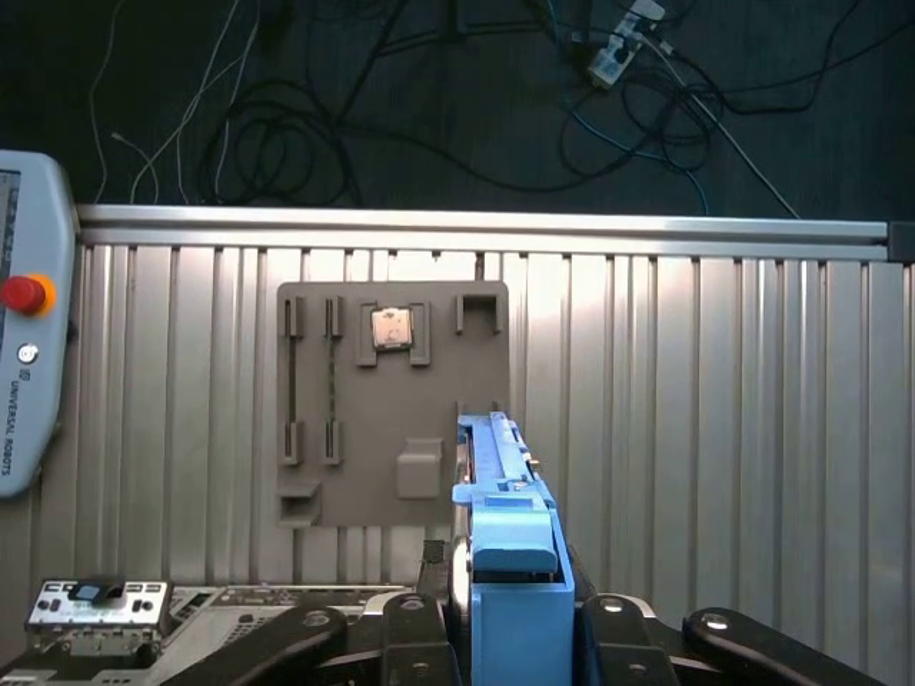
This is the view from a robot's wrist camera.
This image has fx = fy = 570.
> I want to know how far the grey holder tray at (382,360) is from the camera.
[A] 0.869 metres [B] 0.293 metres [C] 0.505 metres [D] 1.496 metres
C
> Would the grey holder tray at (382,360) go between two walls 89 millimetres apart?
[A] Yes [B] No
B
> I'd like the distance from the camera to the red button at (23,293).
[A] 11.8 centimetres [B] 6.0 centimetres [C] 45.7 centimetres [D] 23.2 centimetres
C
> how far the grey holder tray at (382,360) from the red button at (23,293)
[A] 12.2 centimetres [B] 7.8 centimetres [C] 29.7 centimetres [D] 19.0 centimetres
C
